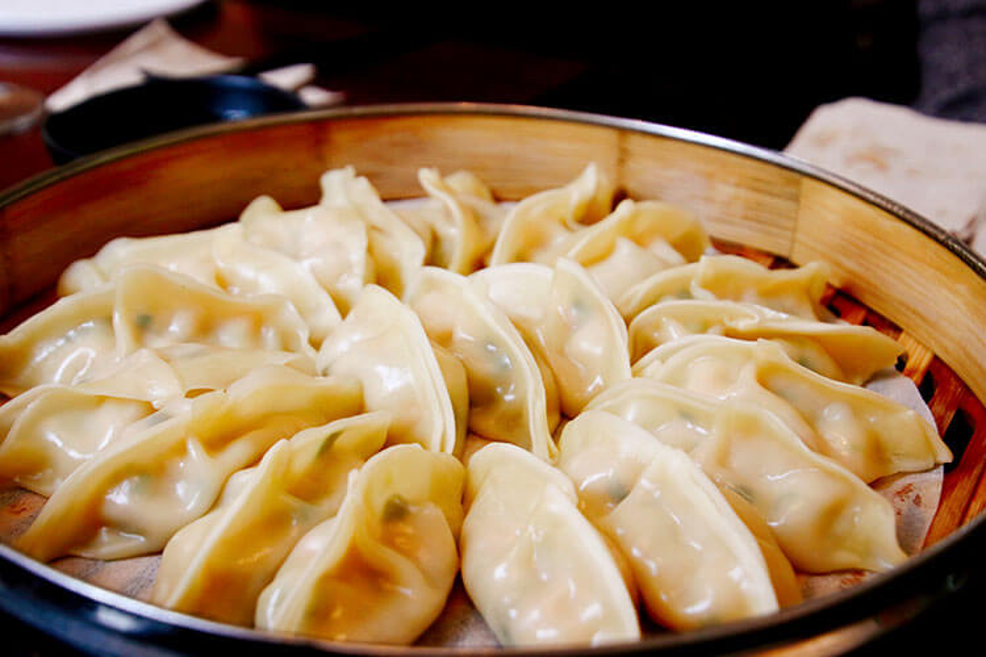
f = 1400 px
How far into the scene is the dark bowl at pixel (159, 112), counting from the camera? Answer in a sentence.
The camera is separated from the dark bowl at pixel (159, 112) by 19.4 inches.
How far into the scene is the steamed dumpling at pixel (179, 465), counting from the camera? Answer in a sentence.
The camera is separated from the steamed dumpling at pixel (179, 465) by 13.9 inches.
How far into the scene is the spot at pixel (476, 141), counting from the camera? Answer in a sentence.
The camera is separated from the spot at pixel (476, 141) by 18.1 inches.
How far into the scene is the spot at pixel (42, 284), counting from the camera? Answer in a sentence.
The camera is separated from the spot at pixel (42, 284) by 16.4 inches.
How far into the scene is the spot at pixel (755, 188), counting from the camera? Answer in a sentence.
The camera is separated from the spot at pixel (755, 188) by 16.9 inches.
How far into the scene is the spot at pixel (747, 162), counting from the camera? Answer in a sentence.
The camera is separated from the spot at pixel (747, 162) by 16.8 inches.
